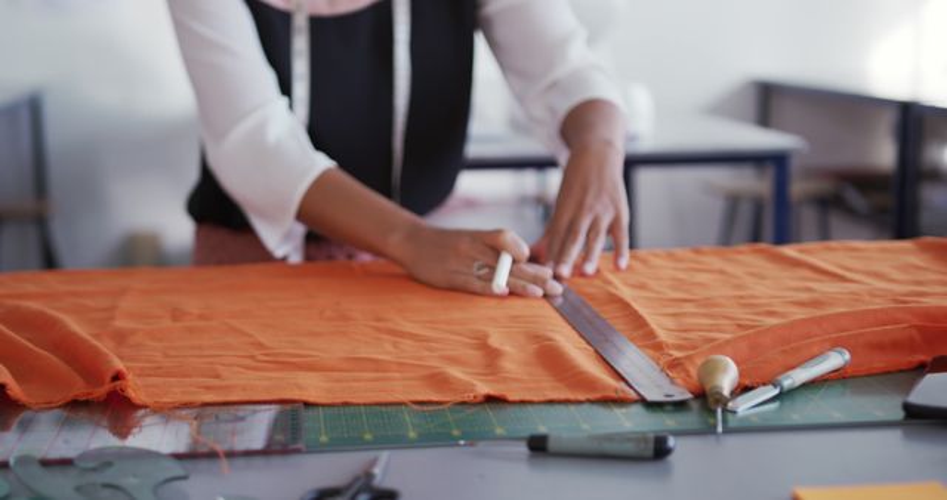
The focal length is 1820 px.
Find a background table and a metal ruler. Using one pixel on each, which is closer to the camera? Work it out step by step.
Background table: pixel (668, 151), depth ~ 364.5 cm
Metal ruler: pixel (619, 351), depth ~ 170.9 cm
Compare the depths: 170.9 < 364.5
Answer: metal ruler
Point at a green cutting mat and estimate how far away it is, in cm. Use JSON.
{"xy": [601, 416], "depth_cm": 155.6}
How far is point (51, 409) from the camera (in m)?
1.595
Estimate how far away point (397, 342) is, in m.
1.748
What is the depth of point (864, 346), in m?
1.675
